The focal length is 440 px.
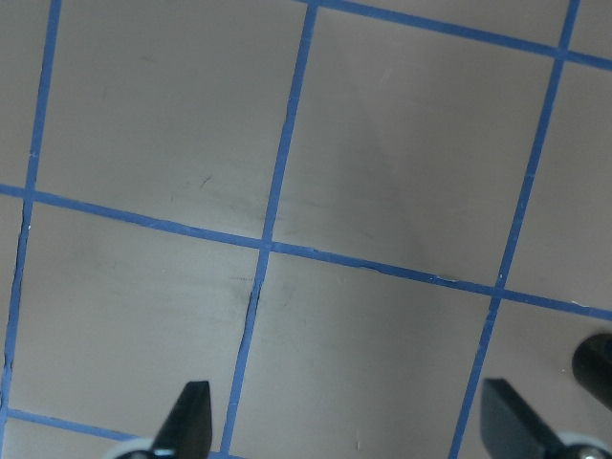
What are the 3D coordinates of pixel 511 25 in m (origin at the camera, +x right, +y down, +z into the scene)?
(0.190, -0.193, 0.417)

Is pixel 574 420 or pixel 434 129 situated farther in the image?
pixel 574 420

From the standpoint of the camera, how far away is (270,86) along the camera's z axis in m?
0.426

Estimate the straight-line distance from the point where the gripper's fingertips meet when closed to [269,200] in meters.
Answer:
0.298

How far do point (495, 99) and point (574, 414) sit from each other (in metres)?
0.341

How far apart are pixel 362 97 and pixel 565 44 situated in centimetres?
19.8

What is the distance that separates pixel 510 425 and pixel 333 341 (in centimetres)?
34.2

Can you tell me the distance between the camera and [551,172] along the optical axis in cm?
43.5

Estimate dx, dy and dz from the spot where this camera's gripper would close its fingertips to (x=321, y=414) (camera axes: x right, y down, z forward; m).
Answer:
(0.000, 0.139, 0.309)

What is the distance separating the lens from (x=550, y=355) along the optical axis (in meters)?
0.460

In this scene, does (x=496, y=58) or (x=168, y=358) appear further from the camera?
(x=168, y=358)

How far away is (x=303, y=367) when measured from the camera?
1.519 ft

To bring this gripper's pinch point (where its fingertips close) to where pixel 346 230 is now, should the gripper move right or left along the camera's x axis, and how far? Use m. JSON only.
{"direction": "right", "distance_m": 0.025}

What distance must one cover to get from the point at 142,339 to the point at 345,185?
0.865ft

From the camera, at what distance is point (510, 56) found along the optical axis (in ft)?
1.381

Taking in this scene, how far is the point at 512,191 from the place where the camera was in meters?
0.438

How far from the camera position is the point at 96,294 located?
0.454 m

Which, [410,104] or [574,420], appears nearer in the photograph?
[410,104]

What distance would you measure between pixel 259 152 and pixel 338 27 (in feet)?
0.460

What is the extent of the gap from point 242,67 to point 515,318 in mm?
372

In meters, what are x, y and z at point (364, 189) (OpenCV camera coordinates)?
(0.054, -0.039, 0.438)

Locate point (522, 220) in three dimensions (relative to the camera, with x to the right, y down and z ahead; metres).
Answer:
(0.212, -0.008, 0.441)

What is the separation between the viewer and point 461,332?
457 mm

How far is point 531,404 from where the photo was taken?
0.467 meters

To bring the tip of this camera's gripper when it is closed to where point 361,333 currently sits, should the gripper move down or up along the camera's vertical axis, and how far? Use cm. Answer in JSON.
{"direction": "down", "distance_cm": 5.0}
